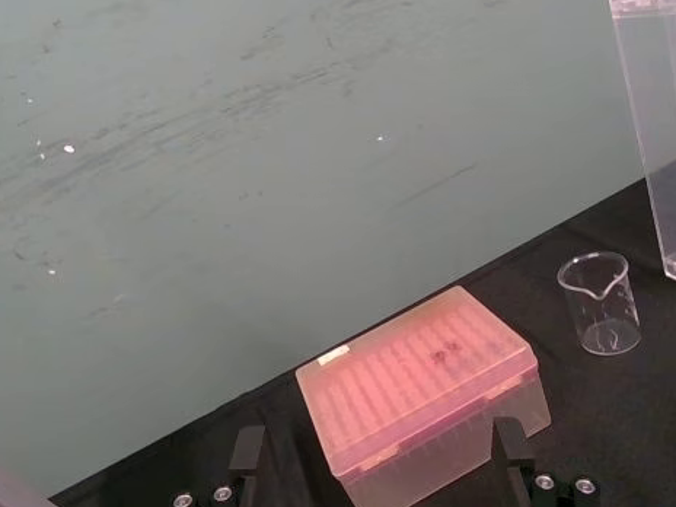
distant one of the spot at [50, 34], the pink tip box @ [421, 401]: The spot at [50, 34].
farther one between the spot at [190, 472] and the spot at [271, 274]: The spot at [271, 274].
camera-to-spot at [165, 67] distance: 57.1 cm.
